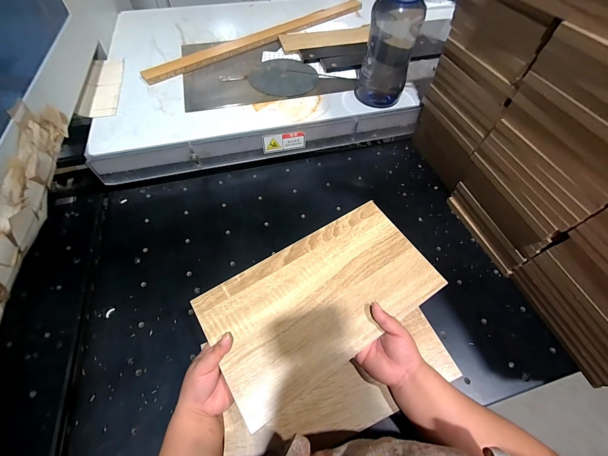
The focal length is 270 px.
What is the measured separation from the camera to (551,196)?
1.319 feet

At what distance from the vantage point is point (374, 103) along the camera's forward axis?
0.636 m

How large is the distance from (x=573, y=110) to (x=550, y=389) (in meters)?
1.406

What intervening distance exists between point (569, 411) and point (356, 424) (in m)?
1.398

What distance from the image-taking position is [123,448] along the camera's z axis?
378 mm

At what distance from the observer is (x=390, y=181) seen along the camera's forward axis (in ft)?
2.160

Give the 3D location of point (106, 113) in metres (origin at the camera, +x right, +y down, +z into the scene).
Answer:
(-0.443, -0.257, 0.602)

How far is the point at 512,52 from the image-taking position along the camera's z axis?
1.352 feet

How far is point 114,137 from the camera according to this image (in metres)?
0.565

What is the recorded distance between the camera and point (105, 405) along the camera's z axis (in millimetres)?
404

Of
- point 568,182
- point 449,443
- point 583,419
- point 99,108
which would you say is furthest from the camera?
point 583,419

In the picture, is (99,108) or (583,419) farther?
(583,419)

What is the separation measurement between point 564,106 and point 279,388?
1.771ft

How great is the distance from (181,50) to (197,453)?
36.45 inches

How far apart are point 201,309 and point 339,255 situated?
0.237 meters

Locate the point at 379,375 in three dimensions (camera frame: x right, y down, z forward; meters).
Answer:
(0.109, 0.213, 0.389)

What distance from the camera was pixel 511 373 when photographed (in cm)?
43.2

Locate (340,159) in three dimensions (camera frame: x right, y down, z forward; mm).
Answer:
(95, -176, 694)

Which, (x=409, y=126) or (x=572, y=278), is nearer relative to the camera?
(x=572, y=278)

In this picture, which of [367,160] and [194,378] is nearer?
[194,378]

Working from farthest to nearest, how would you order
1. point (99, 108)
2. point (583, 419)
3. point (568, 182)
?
point (583, 419)
point (99, 108)
point (568, 182)

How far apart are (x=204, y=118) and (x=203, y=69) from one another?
0.685ft

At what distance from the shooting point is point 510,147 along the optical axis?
0.447 m
